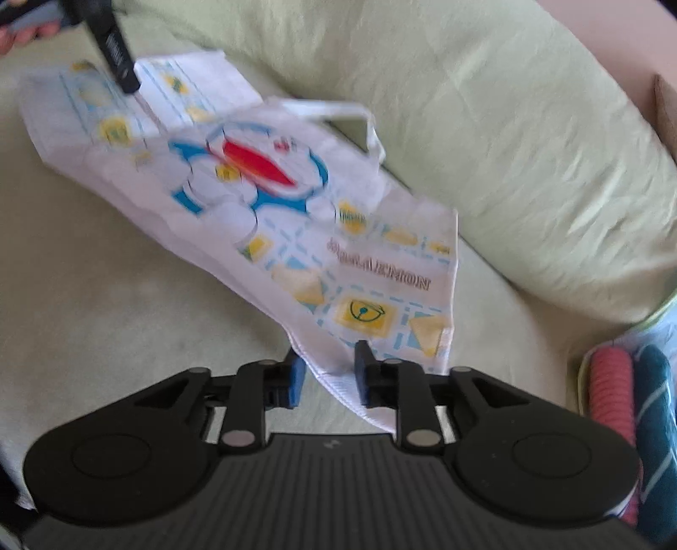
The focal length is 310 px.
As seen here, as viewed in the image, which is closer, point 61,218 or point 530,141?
point 61,218

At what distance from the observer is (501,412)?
0.206ft

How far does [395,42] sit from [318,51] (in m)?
0.13

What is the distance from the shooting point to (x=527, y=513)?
33mm

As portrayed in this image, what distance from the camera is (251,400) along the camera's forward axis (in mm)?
74

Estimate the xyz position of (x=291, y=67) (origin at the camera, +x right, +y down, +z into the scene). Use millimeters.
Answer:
(-71, -369, 470)

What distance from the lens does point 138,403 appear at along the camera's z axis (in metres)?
0.07

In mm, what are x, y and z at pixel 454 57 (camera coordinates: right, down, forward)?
(184, -330, 366)

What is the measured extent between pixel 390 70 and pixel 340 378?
0.47m

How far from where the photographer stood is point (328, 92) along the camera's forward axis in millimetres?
475

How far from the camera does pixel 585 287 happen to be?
1.436 ft

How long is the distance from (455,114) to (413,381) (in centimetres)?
45.4

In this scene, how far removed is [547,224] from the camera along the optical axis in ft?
1.40

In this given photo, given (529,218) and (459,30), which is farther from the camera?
(529,218)

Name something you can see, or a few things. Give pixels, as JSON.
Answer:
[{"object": "bag", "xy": [282, 201]}]

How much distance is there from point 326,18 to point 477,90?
276mm

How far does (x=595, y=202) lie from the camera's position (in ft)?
1.24

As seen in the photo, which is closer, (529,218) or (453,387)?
(453,387)
